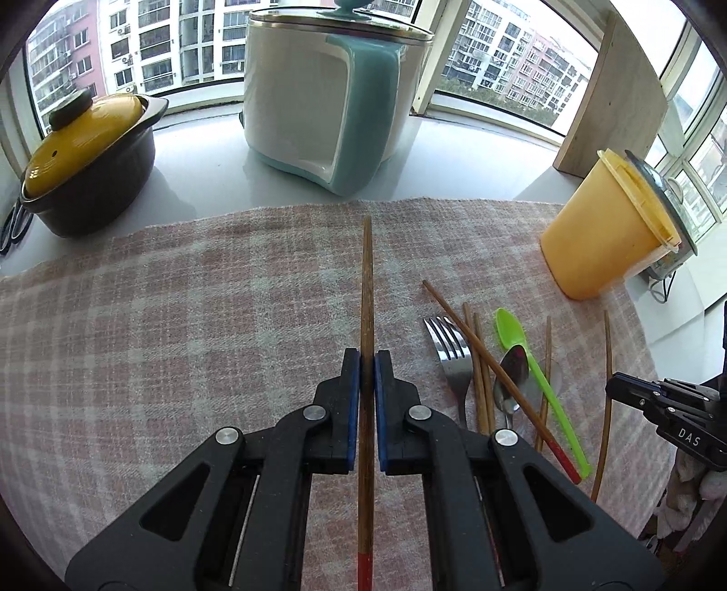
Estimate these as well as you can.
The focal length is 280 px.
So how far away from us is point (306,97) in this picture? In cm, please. 16.7 centimeters.
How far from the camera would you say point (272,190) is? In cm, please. 23.3 centimeters.
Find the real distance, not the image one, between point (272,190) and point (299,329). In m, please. 0.135 meters.
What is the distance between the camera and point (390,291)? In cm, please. 20.5 centimeters.
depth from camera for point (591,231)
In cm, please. 20.0 centimeters.
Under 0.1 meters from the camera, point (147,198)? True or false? False.
